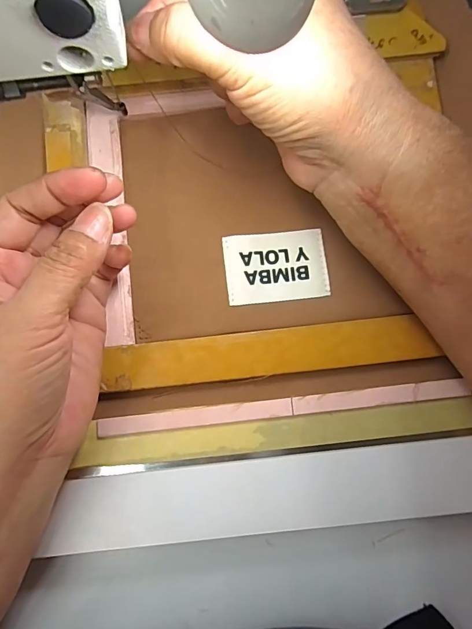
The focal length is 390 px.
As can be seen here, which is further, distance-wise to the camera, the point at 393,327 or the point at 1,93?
the point at 393,327

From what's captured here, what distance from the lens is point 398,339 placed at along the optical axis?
0.22m

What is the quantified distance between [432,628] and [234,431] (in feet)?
0.52

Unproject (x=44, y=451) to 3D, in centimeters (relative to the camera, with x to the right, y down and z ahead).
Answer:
(-8.3, 5.9, 17.1)

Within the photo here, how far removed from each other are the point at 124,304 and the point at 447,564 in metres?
0.24

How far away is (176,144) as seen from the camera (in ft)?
0.79

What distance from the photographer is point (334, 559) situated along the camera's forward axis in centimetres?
23.3

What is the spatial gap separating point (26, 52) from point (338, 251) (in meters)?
0.17

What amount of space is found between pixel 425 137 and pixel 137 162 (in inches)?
6.34

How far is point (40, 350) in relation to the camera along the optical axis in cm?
15.2

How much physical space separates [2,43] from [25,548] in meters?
0.22

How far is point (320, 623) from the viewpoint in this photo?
8.89 inches

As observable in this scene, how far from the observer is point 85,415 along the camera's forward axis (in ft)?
0.62

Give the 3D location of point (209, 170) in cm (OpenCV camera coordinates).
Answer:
(-1.6, -8.7, 23.7)

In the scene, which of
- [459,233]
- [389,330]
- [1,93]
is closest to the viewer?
[459,233]

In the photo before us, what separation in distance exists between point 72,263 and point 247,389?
11.5cm

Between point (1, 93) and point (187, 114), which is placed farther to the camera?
point (187, 114)

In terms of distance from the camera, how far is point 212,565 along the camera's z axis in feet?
0.77

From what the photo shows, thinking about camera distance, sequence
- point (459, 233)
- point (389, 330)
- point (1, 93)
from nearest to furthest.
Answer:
point (459, 233), point (1, 93), point (389, 330)

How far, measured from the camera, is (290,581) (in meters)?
0.23

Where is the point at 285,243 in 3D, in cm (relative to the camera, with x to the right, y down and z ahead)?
(2.9, -4.2, 23.3)

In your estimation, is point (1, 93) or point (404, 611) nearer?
point (1, 93)

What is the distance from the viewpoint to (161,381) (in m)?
0.22
